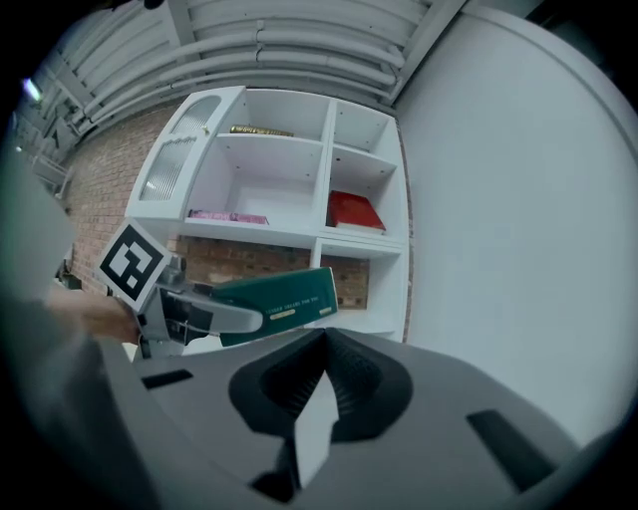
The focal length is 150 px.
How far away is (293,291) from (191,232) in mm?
589

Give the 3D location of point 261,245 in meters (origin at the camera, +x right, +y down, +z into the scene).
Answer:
(-0.285, -0.042, 0.680)

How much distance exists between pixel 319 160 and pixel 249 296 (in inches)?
21.82

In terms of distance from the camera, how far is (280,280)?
0.180m

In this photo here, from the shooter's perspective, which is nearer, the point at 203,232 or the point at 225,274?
the point at 203,232

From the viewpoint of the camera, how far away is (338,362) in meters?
0.086

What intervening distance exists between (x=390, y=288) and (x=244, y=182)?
769mm

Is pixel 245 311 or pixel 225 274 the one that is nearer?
pixel 245 311

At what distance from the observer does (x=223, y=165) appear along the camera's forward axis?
49.7cm

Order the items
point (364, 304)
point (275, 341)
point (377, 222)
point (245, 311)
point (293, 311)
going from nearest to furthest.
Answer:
point (275, 341), point (245, 311), point (293, 311), point (377, 222), point (364, 304)

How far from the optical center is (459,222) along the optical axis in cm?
55.1

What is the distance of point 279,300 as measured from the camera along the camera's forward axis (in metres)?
0.176

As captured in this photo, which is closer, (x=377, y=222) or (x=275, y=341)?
(x=275, y=341)

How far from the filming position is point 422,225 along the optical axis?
2.556ft

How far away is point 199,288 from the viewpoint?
0.529 ft

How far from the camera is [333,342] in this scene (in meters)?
0.093

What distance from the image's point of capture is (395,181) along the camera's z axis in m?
0.505

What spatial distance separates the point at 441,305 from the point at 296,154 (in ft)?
3.054

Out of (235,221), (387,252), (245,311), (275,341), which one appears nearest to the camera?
(275,341)

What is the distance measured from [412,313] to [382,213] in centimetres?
61.2

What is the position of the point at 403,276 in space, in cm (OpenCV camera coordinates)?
(25.4, 6.9, 43.4)

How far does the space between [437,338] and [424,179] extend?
0.896m

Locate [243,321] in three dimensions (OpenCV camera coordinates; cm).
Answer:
(-8.2, 7.0, 14.0)
